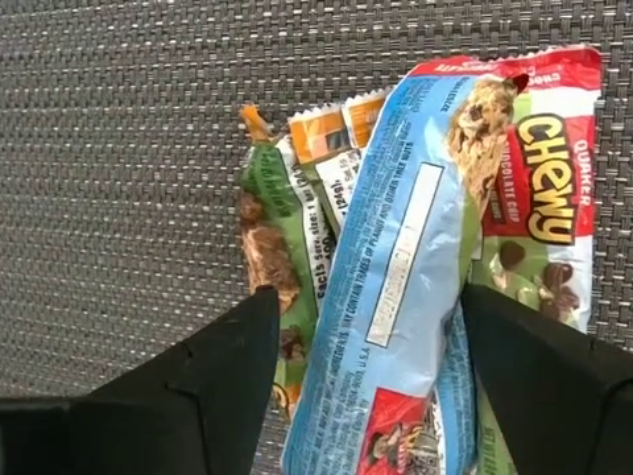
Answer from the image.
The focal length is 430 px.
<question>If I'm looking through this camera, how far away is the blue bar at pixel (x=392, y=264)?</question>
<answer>Approximately 10.0 cm</answer>
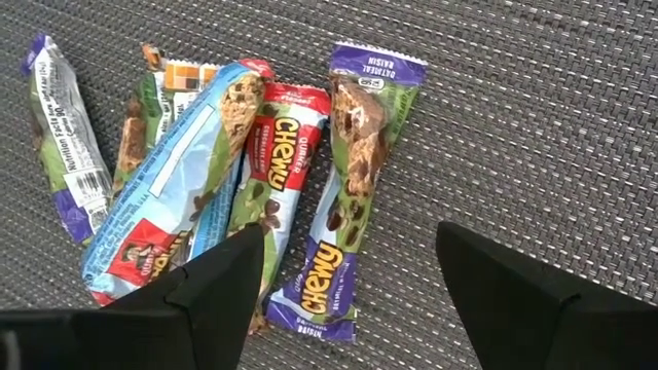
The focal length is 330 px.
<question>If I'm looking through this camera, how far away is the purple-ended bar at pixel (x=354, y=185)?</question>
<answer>Approximately 13.4 cm</answer>
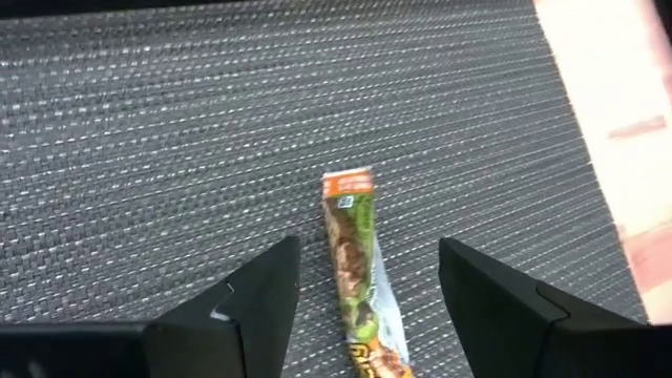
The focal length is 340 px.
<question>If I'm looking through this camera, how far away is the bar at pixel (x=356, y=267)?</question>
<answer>Approximately 17.2 cm</answer>
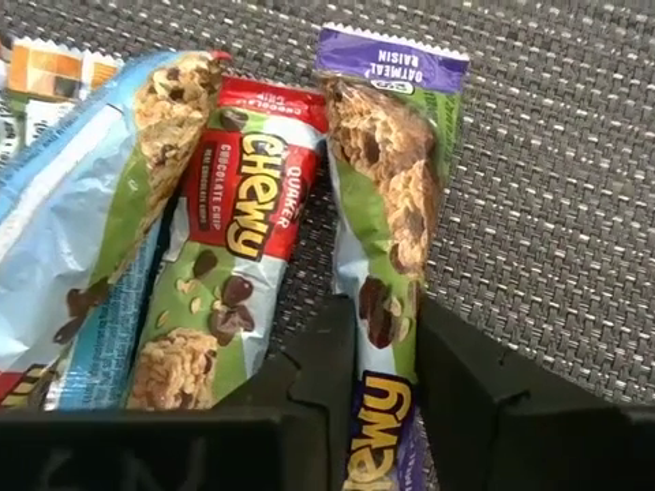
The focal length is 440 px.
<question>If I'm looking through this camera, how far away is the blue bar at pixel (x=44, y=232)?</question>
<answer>Approximately 9.1 cm</answer>
